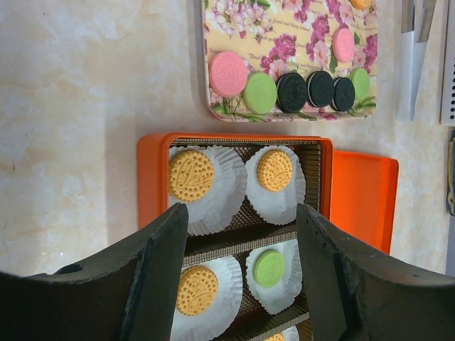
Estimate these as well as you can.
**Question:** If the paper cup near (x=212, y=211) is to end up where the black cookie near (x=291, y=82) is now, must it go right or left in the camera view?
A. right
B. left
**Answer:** A

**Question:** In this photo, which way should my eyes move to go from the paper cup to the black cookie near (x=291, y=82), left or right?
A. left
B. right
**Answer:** B

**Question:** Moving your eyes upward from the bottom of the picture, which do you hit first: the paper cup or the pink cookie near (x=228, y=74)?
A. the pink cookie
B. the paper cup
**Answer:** B

